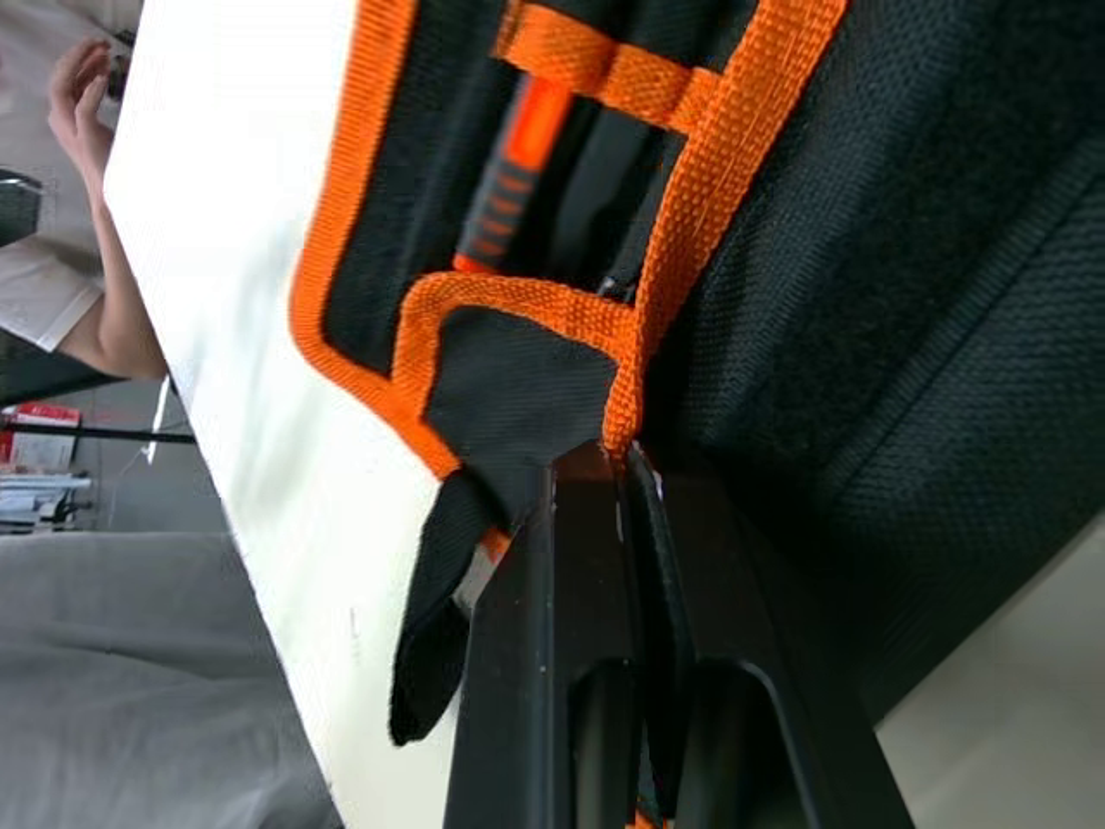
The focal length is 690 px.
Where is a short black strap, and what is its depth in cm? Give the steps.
Location: (435, 626)
Edges: (412, 739), (469, 474)
Size in the image = √((469 − 412)² + (739 − 474)²) = 271 px
Physical size ≈ 5.3 cm
Distance from the camera = focal length × physical size ÷ size in the image = 690 × 5.3 ÷ 271 = 13.5 cm
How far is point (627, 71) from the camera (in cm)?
9.5
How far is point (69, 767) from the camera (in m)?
0.494
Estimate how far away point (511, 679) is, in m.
0.058
